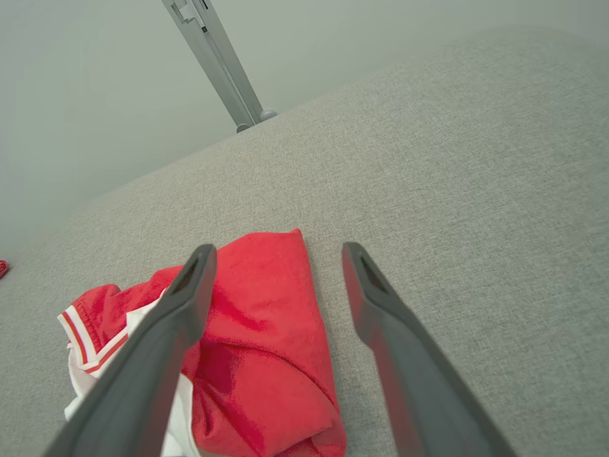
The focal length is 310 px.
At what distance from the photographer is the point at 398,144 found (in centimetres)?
30.2

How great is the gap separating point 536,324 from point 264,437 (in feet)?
0.520

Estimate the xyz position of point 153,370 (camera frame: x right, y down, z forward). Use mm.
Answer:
(-32, 30, 62)

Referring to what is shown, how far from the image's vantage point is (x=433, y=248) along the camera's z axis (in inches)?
8.92

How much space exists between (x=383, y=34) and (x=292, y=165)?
0.477 metres

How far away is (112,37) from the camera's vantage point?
21.87 inches

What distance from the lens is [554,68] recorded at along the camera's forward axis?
31.2 centimetres

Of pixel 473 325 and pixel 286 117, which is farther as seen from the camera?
pixel 286 117

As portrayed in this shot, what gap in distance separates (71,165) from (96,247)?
540 millimetres

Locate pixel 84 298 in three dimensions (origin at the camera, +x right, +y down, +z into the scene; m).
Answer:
(-0.194, 0.062, 0.253)

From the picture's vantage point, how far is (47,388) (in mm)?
259

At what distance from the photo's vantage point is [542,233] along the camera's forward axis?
21.2cm

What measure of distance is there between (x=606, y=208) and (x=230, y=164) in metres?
0.335

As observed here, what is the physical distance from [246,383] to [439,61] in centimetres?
40.6

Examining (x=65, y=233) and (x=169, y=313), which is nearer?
(x=169, y=313)

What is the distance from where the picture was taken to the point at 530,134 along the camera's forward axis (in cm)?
26.6

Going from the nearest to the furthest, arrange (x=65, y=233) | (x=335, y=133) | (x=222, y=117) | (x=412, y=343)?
(x=412, y=343) < (x=335, y=133) < (x=65, y=233) < (x=222, y=117)

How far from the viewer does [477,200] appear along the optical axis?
0.791 ft

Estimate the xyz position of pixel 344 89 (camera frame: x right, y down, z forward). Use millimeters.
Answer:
(53, -185, 422)

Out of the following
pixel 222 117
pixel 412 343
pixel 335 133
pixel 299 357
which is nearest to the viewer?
pixel 412 343

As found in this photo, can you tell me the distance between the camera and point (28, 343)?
0.303 m

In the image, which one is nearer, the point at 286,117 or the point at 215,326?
the point at 215,326

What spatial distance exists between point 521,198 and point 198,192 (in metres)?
0.309
